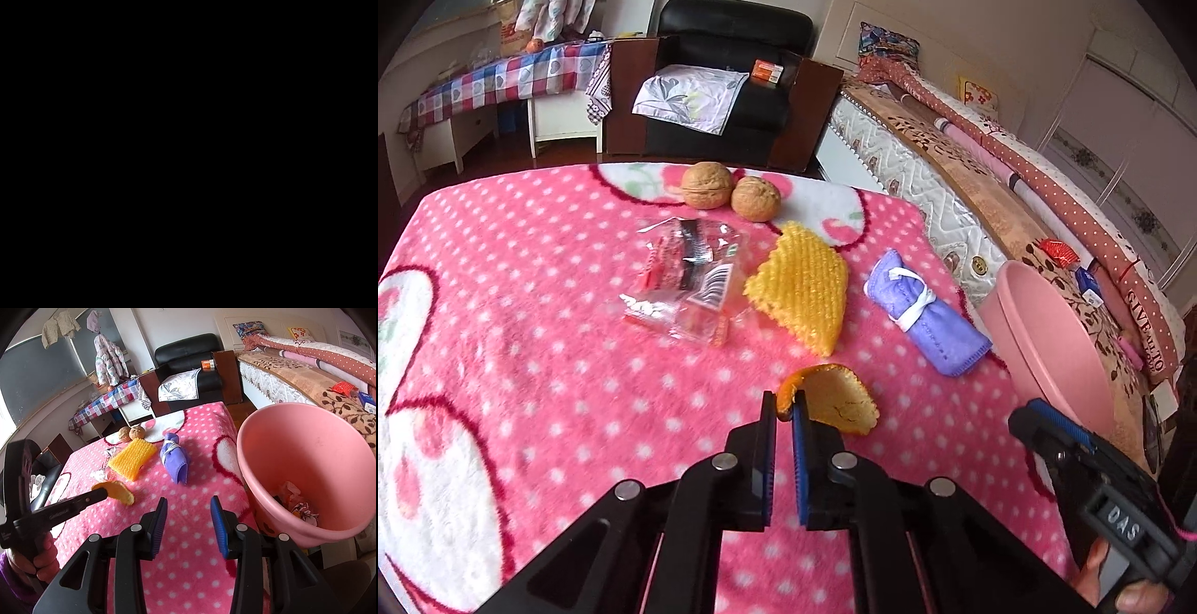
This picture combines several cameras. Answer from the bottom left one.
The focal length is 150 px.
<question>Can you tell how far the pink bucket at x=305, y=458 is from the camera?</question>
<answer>Somewhere near 0.232m.</answer>
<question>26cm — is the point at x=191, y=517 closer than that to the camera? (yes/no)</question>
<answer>yes</answer>
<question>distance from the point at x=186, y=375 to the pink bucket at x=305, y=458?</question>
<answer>My estimate is 1.284m.</answer>
